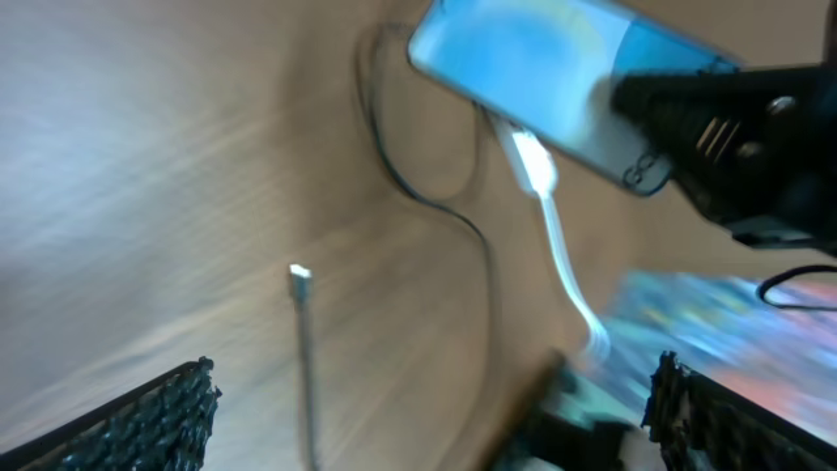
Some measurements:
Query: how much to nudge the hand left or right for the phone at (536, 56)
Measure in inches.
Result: Right 2.4 in.
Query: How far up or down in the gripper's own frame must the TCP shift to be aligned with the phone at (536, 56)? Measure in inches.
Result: Up 2.3 in.
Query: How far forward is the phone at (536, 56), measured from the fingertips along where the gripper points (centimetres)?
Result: 16.8 cm.
